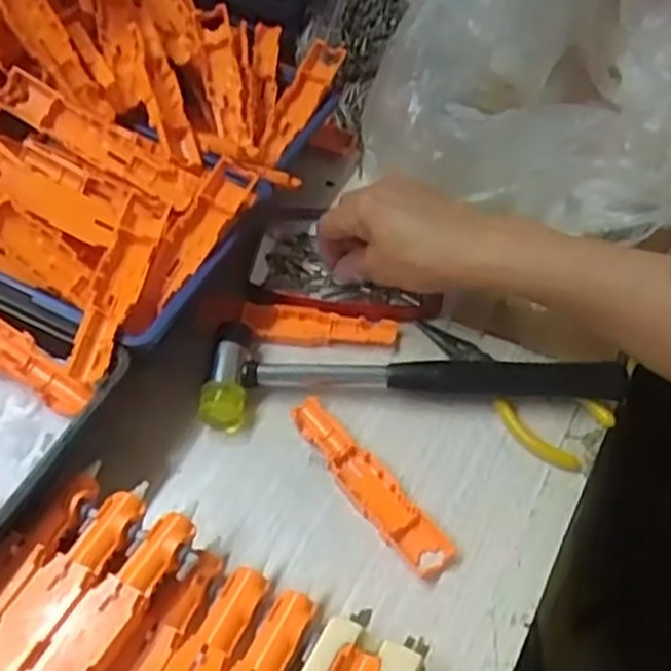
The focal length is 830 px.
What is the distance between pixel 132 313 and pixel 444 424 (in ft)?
0.593

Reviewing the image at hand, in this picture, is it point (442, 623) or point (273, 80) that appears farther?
point (273, 80)

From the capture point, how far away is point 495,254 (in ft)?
1.407

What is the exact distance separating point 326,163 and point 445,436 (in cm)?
24.3

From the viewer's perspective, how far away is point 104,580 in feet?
1.201

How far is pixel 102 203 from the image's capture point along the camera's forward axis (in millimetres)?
484

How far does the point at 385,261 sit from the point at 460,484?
12.8 centimetres

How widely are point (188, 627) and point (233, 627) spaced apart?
23 millimetres

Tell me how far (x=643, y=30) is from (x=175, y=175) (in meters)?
0.316

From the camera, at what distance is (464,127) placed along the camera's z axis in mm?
492

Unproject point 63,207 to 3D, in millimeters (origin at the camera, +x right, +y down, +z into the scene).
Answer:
(-147, -69, 465)

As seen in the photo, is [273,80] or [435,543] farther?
[273,80]

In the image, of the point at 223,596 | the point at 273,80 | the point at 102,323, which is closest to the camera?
the point at 223,596

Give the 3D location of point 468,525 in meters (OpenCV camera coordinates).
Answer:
(0.070, 0.100, 0.424)

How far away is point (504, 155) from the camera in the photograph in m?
0.503

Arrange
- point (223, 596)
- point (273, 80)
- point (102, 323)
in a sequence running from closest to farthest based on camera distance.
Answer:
point (223, 596) → point (102, 323) → point (273, 80)

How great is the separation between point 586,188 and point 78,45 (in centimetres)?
32.4

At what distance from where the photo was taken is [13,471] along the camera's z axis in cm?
39.9

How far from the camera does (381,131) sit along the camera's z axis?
51.2 centimetres

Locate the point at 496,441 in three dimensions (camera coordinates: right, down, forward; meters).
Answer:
(0.091, 0.060, 0.454)

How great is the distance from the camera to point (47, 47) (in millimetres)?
496

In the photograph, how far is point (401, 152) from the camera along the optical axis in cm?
51.0

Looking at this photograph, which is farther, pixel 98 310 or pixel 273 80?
pixel 273 80
